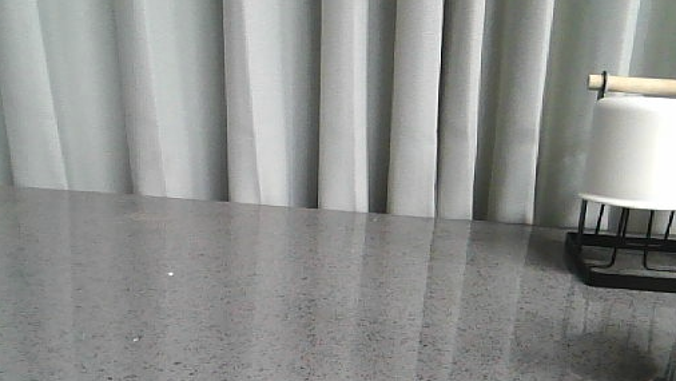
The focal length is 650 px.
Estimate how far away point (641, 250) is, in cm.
67.2
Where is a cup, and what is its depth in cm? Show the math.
Location: (644, 138)
Edges: (655, 209), (673, 99)
Span in pixels = √((673 − 655)² + (209 − 99)²) = 111 px
True span ≈ 8.9 cm
Distance = focal length × true span ÷ span in pixels = 650 × 8.9 ÷ 111 = 52.1 cm
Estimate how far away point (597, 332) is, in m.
0.49
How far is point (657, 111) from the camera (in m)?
0.52
